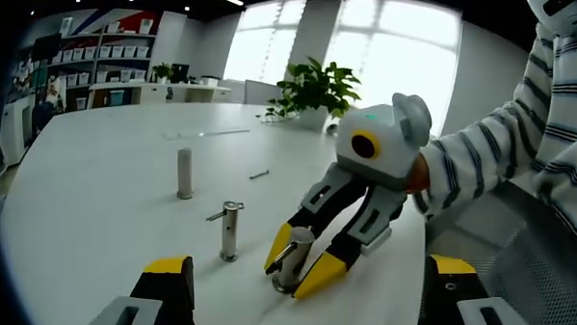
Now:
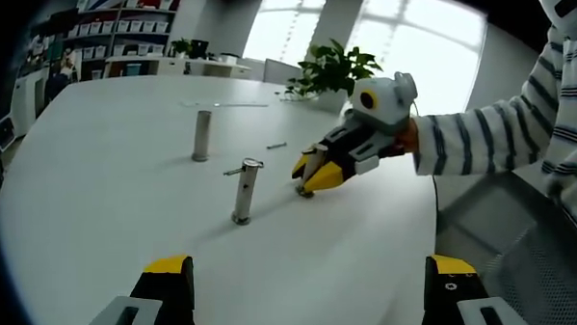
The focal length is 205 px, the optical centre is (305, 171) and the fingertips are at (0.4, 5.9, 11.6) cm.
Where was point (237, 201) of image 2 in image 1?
[223, 240]
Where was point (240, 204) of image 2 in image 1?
[226, 244]
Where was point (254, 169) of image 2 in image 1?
[235, 211]
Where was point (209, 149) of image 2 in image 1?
[192, 186]
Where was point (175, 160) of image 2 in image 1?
[161, 197]
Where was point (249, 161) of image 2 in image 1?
[229, 205]
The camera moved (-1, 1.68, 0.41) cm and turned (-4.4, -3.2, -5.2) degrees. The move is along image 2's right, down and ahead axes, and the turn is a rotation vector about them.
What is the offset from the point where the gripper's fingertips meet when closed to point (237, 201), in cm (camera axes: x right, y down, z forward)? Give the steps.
Match in image 1: (223, 240)
Lens distortion: too large to triangulate
Depth ~ 17.1 cm
Right of the camera ~ -5.9 cm
Down from the camera ~ 2.6 cm
From the fingertips = (right, down, depth) - fingertips = (-5.9, 2.6, 17.1) - (0.4, 5.9, 11.6) = (-6.3, -3.3, 5.5) cm
Between the fingers? no
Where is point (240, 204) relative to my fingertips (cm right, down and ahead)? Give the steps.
Match in image 1: (226, 244)
Lens distortion: too large to triangulate
Depth ~ 17.2 cm
Right of the camera ~ -5.7 cm
Down from the camera ~ 3.0 cm
From the fingertips = (right, down, depth) - fingertips = (-5.7, 3.0, 17.2) - (0.4, 5.9, 11.6) = (-6.1, -2.9, 5.6) cm
Between the fingers? no
